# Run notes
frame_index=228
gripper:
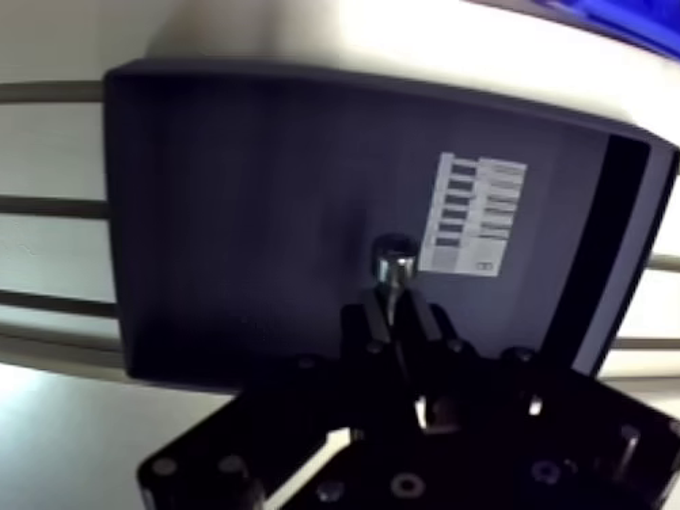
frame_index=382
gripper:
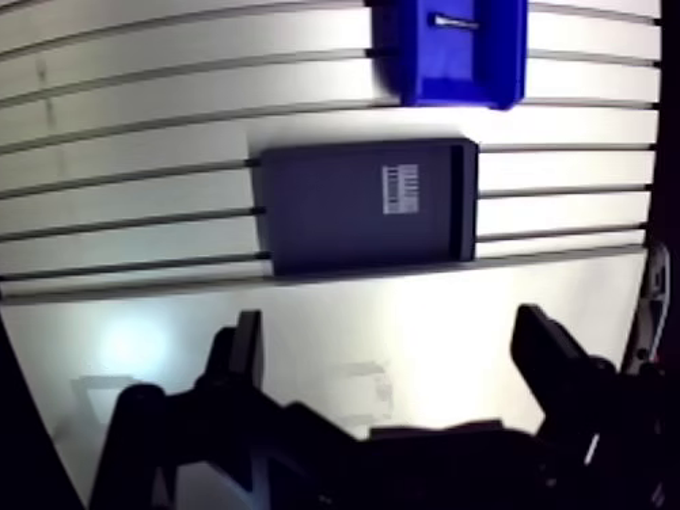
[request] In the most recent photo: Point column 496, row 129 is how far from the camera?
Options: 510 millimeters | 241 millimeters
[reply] 510 millimeters
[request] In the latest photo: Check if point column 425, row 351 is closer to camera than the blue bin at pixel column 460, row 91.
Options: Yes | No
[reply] No
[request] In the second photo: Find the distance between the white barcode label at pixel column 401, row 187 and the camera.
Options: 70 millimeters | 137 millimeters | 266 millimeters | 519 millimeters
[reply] 519 millimeters
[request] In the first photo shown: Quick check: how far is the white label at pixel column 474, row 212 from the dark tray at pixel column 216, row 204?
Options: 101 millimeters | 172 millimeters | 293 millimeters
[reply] 101 millimeters
